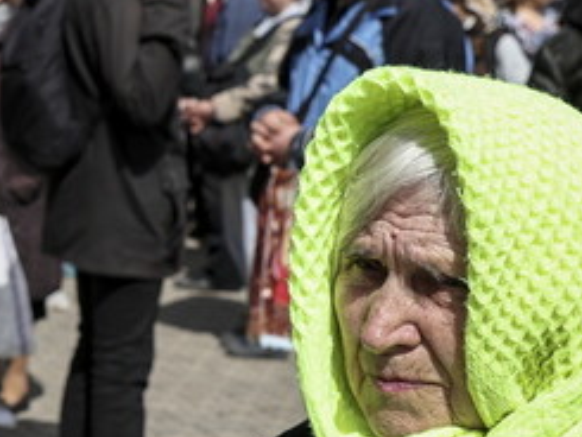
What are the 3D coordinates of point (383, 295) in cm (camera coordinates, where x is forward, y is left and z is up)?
(204, -9, -8)

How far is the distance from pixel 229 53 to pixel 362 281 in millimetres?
9574

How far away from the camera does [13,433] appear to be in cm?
812

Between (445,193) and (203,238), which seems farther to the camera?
(203,238)

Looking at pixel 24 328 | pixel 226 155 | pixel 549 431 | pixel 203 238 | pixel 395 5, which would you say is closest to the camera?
pixel 549 431

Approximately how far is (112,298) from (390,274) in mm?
4085

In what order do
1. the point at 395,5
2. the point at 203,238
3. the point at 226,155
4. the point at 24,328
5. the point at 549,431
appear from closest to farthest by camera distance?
the point at 549,431 < the point at 395,5 < the point at 24,328 < the point at 226,155 < the point at 203,238

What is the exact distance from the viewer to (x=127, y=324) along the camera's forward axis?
6064mm

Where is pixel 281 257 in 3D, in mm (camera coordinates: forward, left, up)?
(7549, 36, -147)

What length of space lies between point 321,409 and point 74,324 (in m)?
8.80

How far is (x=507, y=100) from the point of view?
1.95 metres

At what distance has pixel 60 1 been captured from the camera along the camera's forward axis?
6450 millimetres

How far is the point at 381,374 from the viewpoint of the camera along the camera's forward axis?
2.05 m

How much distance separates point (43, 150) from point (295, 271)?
13.4ft

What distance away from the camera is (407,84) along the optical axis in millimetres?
2017

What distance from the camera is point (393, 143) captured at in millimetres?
2071

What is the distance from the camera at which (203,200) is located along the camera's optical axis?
12444 millimetres

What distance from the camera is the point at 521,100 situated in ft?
6.41

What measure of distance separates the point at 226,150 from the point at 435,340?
828 cm

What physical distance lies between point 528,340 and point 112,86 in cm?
420

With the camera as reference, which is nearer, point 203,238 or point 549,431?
point 549,431

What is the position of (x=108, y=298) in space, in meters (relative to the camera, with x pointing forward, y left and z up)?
(6.07, 0.55, -0.24)
